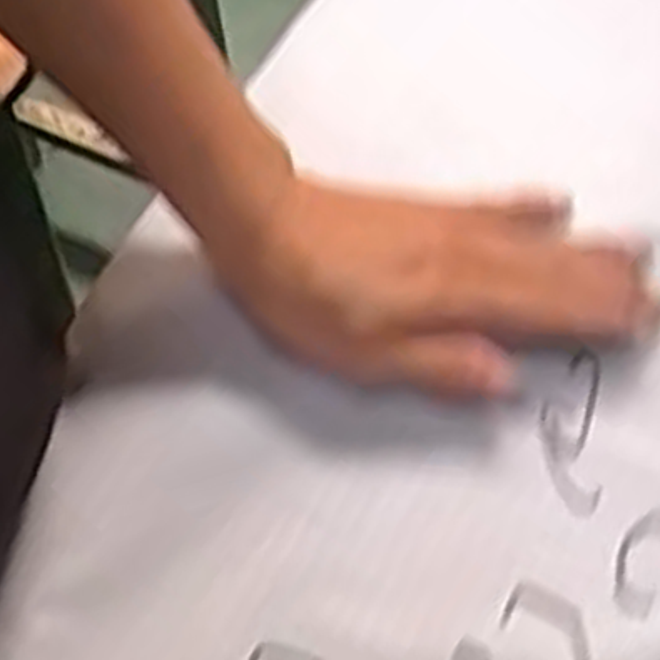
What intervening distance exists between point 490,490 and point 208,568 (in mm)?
103

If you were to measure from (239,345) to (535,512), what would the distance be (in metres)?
0.121

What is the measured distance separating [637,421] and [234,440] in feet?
0.479

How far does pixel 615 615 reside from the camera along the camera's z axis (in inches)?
17.46

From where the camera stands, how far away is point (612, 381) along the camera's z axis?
18.86 inches

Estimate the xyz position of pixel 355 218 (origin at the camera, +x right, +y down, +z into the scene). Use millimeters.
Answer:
(9, -40, 454)

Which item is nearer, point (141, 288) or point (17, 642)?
point (17, 642)

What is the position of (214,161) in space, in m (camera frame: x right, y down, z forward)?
(-0.039, -0.058, 0.437)

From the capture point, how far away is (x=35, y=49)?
1.398ft

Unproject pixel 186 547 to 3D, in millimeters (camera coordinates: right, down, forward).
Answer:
(-49, 73, 444)

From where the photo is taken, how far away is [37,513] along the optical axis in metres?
0.443

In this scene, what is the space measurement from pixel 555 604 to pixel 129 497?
5.87 inches

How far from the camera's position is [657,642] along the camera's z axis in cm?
43.9

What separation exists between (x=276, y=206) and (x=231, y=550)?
118 millimetres

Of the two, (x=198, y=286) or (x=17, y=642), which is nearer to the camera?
(x=17, y=642)

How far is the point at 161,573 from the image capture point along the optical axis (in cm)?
44.1

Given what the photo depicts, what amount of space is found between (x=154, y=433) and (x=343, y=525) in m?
0.073

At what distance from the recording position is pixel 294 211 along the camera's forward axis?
1.458 ft

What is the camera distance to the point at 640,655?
0.436 meters

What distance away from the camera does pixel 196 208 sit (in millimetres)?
446
